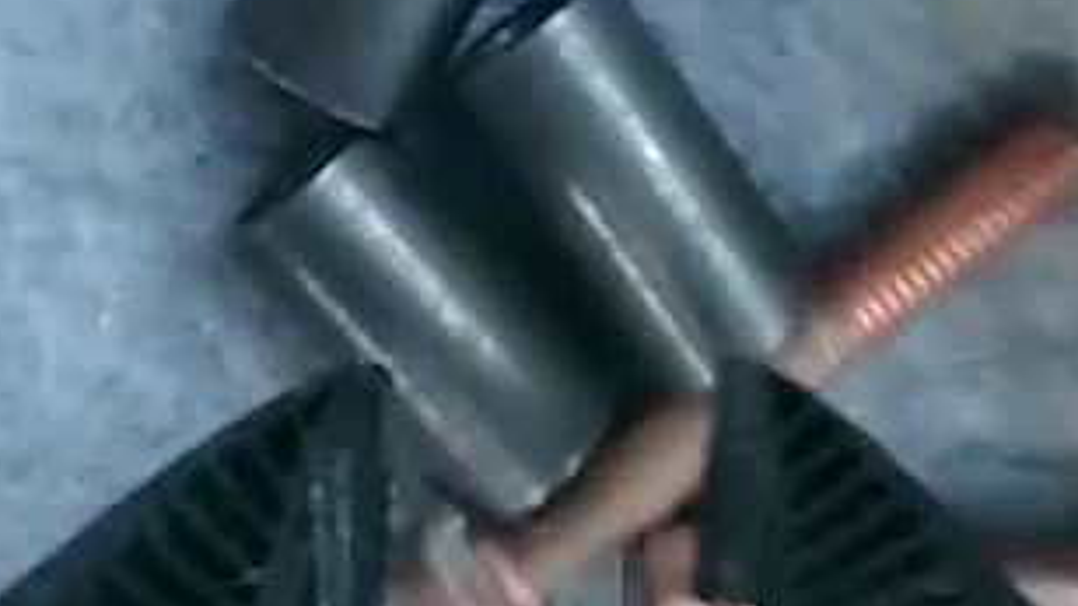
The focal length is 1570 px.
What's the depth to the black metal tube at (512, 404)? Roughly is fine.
Roughly 13 centimeters from the viewpoint.
